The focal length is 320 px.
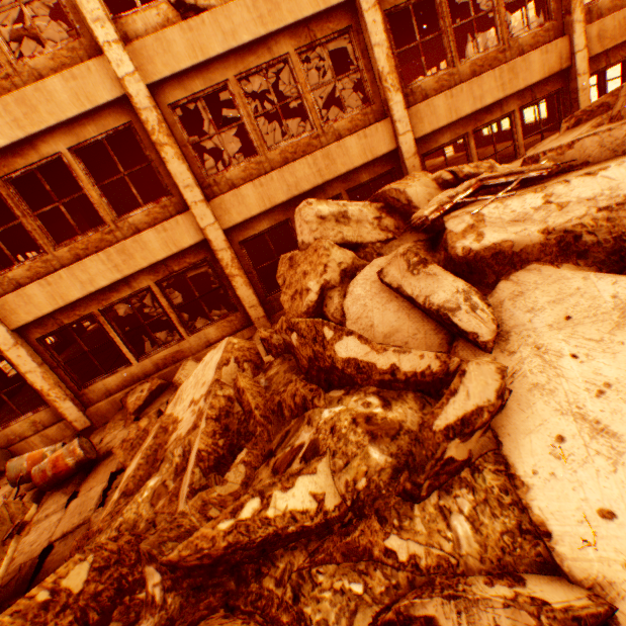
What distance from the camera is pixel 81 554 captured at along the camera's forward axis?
307cm

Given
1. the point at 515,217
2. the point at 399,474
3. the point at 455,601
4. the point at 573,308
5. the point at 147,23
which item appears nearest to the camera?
the point at 455,601

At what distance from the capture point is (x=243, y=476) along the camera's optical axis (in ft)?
11.1

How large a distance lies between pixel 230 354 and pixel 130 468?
221 centimetres

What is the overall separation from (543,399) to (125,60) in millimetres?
8411

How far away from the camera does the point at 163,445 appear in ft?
15.8

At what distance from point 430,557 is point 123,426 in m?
7.05

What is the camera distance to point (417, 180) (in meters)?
6.67

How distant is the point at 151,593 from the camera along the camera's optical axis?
7.73 feet

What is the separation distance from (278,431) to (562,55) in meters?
11.0

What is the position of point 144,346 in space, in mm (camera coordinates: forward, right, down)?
(10734, -5641, 1112)

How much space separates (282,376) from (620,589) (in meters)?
3.52

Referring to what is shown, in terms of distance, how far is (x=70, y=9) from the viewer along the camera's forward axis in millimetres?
5726

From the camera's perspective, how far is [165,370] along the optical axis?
26.4 ft

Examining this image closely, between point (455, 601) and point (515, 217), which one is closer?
point (455, 601)

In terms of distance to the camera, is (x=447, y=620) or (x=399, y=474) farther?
(x=399, y=474)

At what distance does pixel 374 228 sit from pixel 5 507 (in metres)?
6.87

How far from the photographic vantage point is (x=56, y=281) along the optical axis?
22.5 ft

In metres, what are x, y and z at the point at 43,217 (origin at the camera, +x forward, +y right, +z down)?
(14.43, -12.13, -4.28)

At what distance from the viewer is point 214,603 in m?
2.26

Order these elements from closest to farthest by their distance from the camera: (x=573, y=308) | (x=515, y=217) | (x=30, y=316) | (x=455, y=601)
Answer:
(x=455, y=601), (x=573, y=308), (x=515, y=217), (x=30, y=316)

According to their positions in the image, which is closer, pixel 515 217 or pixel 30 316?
pixel 515 217

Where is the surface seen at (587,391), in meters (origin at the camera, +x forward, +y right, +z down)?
(2.92, 2.45, 0.71)
